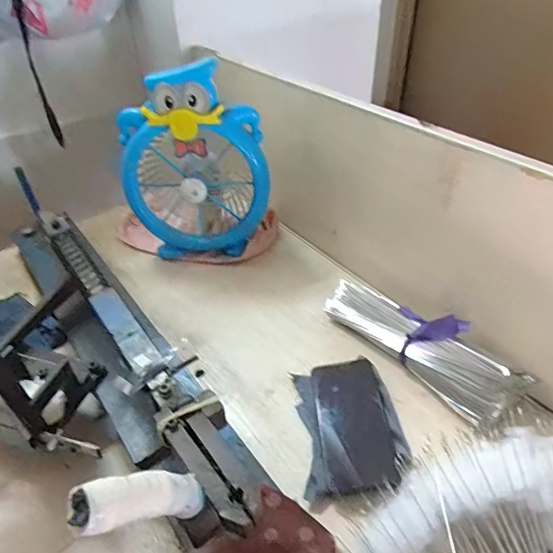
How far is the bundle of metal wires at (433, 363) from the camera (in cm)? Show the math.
Opposite edges: (325, 302), (515, 404)
Actual size ≈ 27.3 cm
Apparent size = √((515 − 325)² + (404 − 302)²) = 216 px
Focal length ≈ 460 px
Distance from the camera = focal length × actual size ÷ apparent size = 460 × 27.3 ÷ 216 = 58.1 cm
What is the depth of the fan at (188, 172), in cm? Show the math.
Opposite edges: (206, 57), (206, 263)
Actual size ≈ 33.7 cm
Apparent size = 263 − 57 = 206 px
Distance from the camera = focal length × actual size ÷ apparent size = 460 × 33.7 ÷ 206 = 75.3 cm
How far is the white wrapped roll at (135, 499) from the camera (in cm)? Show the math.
Opposite edges: (66, 514), (203, 490)
Actual size ≈ 8.2 cm
Apparent size = √((203 − 66)² + (514 − 490)²) = 139 px
Distance from the camera = focal length × actual size ÷ apparent size = 460 × 8.2 ÷ 139 = 27.1 cm
